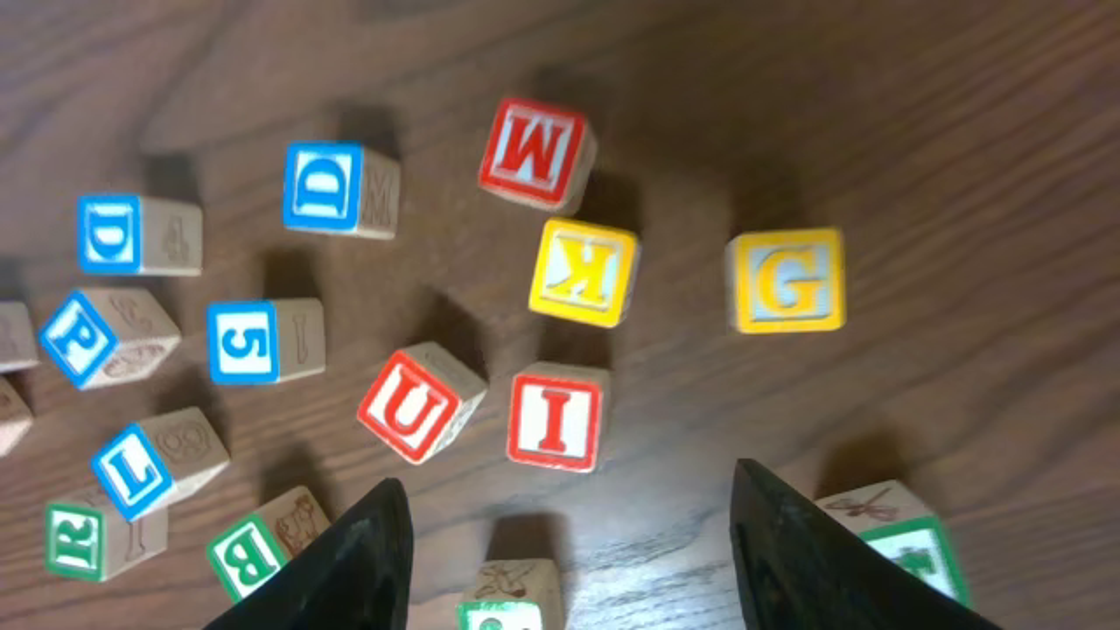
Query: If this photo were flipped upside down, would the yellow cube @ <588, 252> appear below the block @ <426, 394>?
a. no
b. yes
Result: b.
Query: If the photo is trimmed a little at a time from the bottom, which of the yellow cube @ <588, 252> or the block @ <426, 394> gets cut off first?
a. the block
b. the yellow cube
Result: a.
